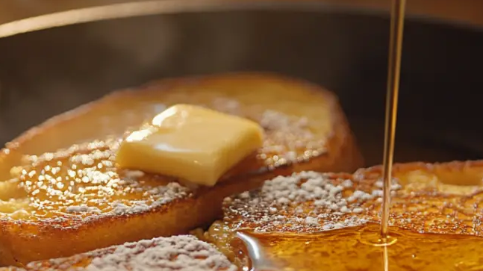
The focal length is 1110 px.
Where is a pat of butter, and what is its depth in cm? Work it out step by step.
Position in the image: (189, 144)
Edges: (118, 151), (263, 136)
Size in the image = √((263 − 118)² + (151 − 136)²) = 146 px
Actual size ≈ 4.4 cm
Depth = focal length × actual size ÷ size in the image = 1110 × 4.4 ÷ 146 = 33.5 cm
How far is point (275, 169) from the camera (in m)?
0.346
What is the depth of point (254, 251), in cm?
30.3
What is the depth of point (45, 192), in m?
0.333
